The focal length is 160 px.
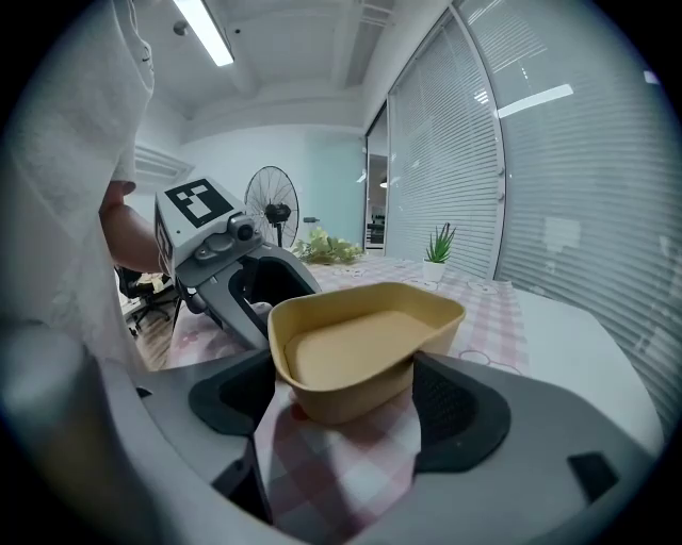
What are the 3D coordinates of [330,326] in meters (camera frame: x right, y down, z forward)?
(-0.012, 0.058, 0.173)

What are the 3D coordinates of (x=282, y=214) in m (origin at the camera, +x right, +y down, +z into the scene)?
(-0.519, -0.525, 1.317)

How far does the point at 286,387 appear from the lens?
11.0 cm

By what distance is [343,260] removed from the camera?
1.689 ft

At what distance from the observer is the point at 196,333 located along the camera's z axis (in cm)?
15.6

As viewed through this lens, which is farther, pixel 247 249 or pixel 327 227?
pixel 327 227

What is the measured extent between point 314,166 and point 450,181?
1936 millimetres

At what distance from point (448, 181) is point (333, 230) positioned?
1784 millimetres

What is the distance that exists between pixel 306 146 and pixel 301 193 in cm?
69.7

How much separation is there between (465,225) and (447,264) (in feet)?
0.72

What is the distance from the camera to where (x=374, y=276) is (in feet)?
1.27

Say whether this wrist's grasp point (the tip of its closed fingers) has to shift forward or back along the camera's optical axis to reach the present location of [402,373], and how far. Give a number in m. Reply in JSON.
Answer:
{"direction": "back", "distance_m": 0.030}

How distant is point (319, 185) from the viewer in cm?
209.6

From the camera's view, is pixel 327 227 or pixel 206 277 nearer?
pixel 206 277

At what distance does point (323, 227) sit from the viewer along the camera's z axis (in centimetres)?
228.8

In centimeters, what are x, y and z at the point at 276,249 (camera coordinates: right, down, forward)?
(-8.1, -3.0, 18.9)

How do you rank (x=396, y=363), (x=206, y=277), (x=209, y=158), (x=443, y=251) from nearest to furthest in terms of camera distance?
(x=396, y=363), (x=206, y=277), (x=443, y=251), (x=209, y=158)

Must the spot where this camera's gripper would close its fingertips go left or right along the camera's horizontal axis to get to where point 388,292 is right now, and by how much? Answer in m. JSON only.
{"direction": "right", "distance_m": 0.051}

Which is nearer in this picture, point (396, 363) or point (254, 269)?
point (396, 363)

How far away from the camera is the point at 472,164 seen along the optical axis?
0.51 meters

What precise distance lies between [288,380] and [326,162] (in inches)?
100.16

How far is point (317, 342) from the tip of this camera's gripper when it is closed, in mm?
48

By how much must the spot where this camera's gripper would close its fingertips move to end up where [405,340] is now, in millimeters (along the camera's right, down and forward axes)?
(56, -2, 9)

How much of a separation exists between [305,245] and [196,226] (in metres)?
0.43

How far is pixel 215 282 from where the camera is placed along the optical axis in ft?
0.41

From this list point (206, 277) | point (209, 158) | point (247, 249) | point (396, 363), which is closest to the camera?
point (396, 363)

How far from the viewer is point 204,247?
123 millimetres
